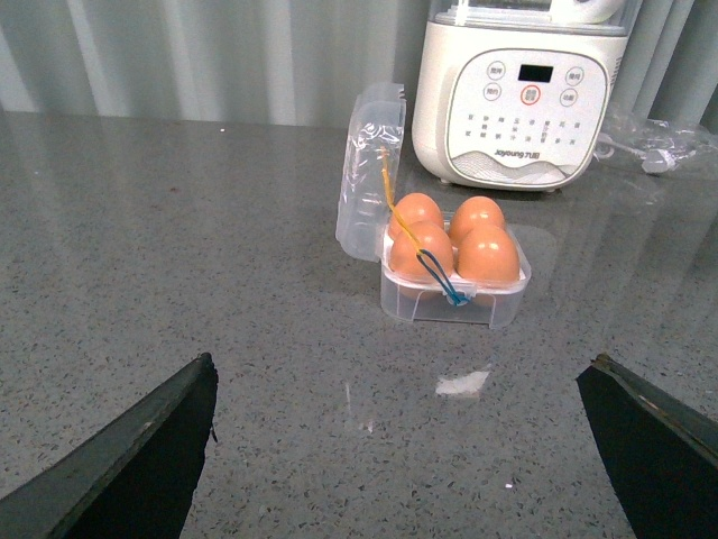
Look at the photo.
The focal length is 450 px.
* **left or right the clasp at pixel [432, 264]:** Right.
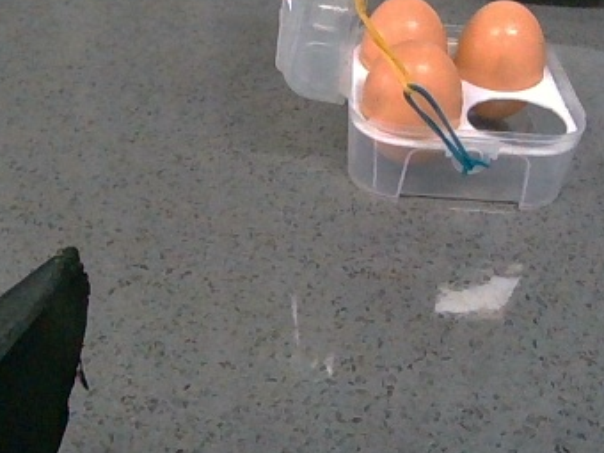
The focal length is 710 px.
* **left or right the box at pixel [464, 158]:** Right.
